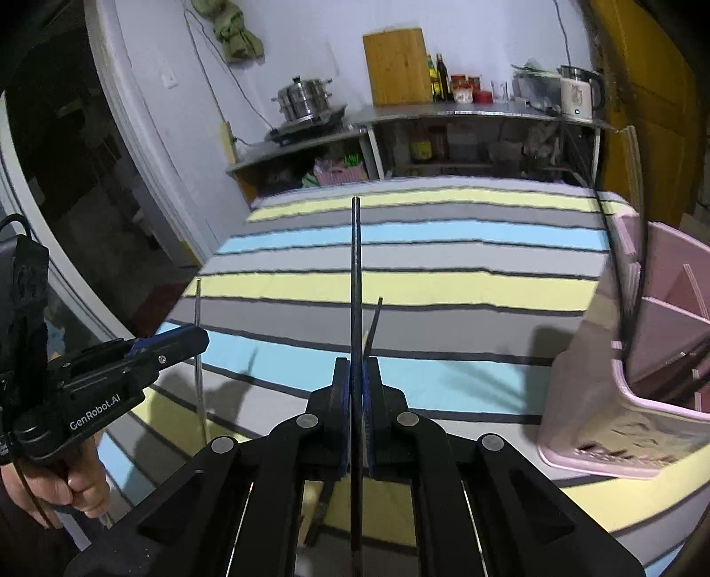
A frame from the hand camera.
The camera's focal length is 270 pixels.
1. What's the distance to point (359, 85) from the camera position, in centimetres? Format: JSON
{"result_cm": 114.9}
2. Depth to point (156, 221), please. In centimetres, please. Format: JSON
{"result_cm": 153.7}
3. Distance from point (300, 151) to point (379, 227), in centimetres? Format: JSON
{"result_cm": 112.1}
4. Compute the depth of point (174, 301) in camera coordinates. In centimetres, please. Format: JSON
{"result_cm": 166.2}
5. Distance from camera: which is greater, point (300, 151) or point (240, 365)? Format: JSON
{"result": "point (300, 151)"}
6. From where the camera sits, does point (286, 432) lie nearer than point (379, 227)? Format: JSON
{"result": true}
